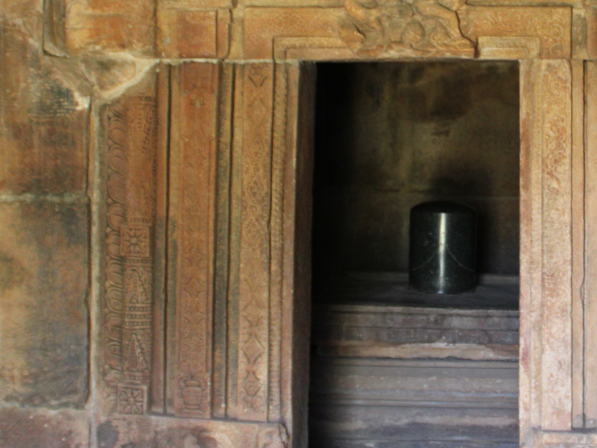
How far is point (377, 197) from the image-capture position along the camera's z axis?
6.26m

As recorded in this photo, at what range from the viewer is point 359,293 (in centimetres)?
528

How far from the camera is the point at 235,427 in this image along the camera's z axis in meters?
3.39

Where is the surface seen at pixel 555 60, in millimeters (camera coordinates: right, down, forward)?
(880, -564, 3019)

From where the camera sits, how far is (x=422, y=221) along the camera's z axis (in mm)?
5303

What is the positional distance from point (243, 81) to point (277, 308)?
2.67 ft

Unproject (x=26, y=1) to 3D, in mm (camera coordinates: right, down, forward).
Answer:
(-943, -797, 3431)

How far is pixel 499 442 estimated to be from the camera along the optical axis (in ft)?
15.0

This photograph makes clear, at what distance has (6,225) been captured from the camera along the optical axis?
3.52m

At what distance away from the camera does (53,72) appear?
3.45m

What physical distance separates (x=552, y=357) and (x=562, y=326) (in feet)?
0.38

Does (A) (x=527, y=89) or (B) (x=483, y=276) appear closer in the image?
(A) (x=527, y=89)

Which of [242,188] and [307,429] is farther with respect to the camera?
[307,429]

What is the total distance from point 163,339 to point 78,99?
0.91 m

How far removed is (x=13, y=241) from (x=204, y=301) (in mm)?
714

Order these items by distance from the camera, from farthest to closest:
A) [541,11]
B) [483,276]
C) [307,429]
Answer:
[483,276]
[307,429]
[541,11]

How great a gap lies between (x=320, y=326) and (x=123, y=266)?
64.9 inches

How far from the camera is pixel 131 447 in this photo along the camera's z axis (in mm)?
3502

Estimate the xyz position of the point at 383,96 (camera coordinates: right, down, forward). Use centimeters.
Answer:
(58, -87, 620)

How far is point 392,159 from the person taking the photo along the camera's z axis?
6228 mm

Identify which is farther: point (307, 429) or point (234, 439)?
point (307, 429)

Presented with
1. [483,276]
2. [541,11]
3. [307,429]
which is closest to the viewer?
[541,11]

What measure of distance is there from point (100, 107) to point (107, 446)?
1208mm
